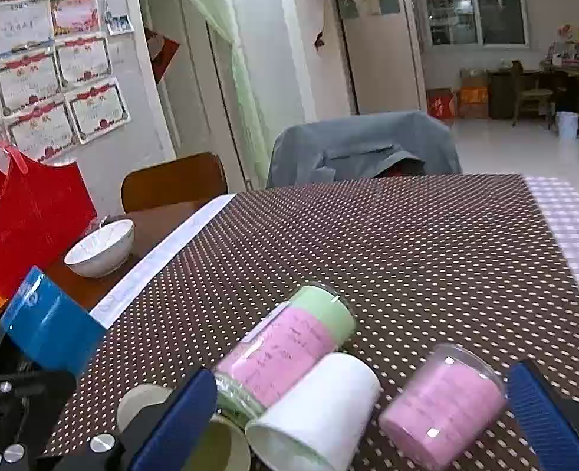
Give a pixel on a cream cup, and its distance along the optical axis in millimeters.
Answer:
(206, 465), 224 millimeters

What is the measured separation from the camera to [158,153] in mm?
1567

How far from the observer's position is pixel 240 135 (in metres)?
2.418

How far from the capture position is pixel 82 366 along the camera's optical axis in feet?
0.594

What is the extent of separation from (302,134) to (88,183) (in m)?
0.819

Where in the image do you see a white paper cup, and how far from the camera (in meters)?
(318, 423), 0.197 meters

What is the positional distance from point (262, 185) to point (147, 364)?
2.222 meters

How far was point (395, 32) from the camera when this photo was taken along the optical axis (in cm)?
314.2

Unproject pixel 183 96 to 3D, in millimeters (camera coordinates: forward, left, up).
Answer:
(2288, 753, 938)

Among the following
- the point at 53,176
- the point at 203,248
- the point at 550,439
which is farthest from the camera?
the point at 53,176

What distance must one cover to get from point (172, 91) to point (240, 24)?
62.4 cm

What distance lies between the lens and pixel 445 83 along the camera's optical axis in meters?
4.215

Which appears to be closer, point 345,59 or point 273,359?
point 273,359

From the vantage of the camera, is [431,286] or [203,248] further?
[203,248]

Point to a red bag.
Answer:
(26,228)

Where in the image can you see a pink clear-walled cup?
(442, 412)

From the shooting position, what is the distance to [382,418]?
20.8cm

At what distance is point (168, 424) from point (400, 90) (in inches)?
151.88

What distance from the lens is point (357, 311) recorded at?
0.372 meters

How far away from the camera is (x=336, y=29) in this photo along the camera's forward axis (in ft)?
10.278

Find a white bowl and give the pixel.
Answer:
[101,247]

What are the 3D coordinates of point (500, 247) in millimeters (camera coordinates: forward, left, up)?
(397, -260, -11)
